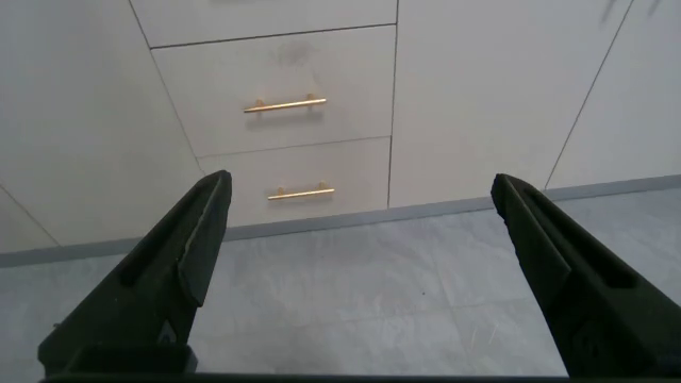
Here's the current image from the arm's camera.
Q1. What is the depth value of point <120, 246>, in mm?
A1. The depth is 973 mm.

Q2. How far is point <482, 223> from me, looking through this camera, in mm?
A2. Roughly 944 mm.

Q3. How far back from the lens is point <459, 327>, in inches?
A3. I'd say 31.0 in.

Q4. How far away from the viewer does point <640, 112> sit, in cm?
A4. The camera is 81.5 cm from point <640, 112>.

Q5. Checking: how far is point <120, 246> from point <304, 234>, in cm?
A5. Somewhere around 52.4 cm.

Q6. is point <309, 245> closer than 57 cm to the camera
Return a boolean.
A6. false

